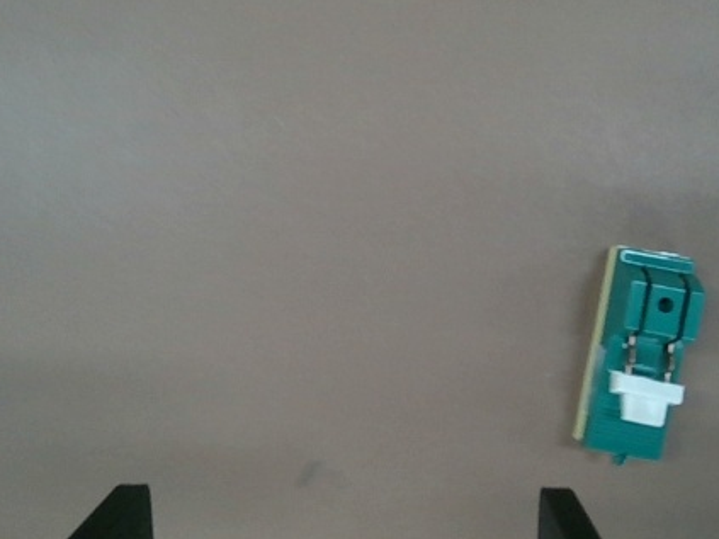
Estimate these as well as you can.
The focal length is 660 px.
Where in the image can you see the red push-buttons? I don't see any red push-buttons in this image.
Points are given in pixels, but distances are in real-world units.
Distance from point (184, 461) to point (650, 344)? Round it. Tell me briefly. Estimated: 29 cm.
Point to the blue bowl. I don't see any blue bowl in this image.
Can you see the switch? yes
